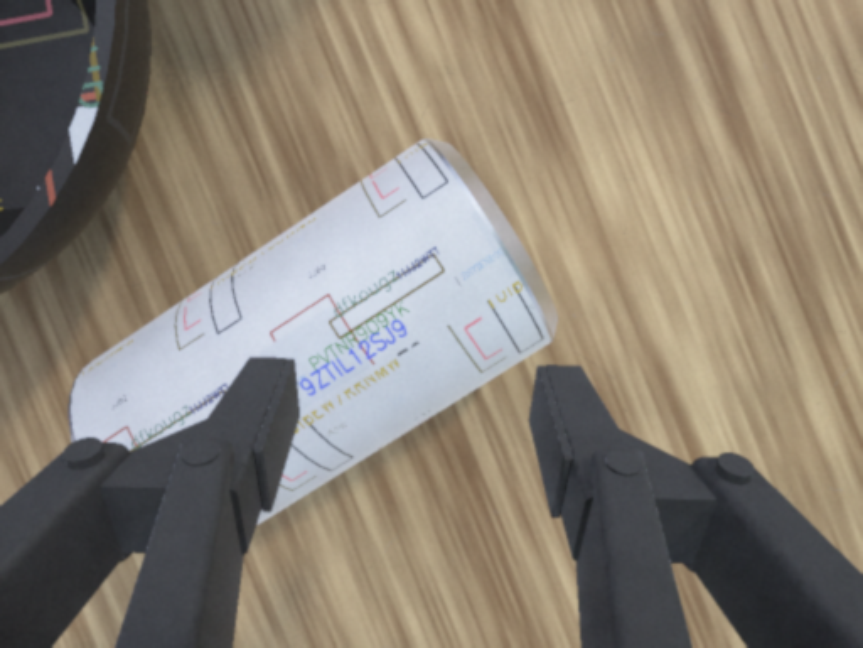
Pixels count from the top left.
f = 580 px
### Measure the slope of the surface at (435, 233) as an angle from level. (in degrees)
11

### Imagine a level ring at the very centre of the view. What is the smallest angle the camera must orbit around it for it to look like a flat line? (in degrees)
85

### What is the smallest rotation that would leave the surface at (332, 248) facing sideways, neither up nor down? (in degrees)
59

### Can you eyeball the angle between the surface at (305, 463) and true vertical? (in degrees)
44

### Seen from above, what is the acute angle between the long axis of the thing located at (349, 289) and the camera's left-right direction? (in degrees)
33

